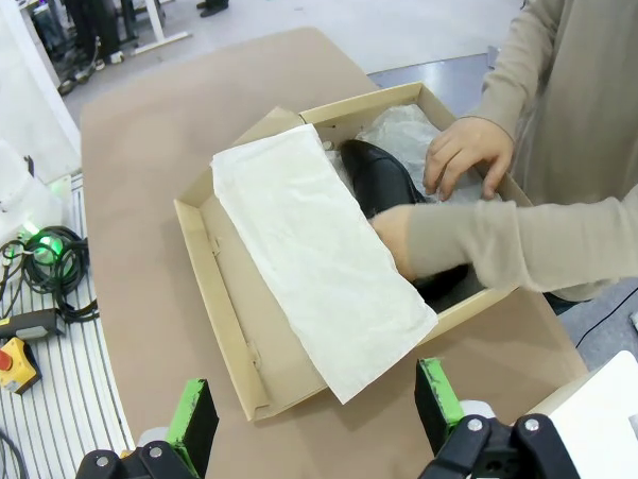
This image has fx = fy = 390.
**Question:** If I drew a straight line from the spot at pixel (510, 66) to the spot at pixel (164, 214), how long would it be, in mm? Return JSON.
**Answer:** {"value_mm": 556}

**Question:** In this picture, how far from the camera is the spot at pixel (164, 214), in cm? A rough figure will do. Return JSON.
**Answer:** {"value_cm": 59}

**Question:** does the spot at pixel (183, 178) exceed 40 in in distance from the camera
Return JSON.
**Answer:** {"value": false}

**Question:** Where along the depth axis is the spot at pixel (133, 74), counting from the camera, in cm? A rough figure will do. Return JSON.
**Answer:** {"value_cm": 222}

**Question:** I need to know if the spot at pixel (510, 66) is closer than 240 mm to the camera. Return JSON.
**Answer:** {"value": false}

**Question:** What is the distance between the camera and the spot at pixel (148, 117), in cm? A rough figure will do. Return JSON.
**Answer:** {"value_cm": 73}

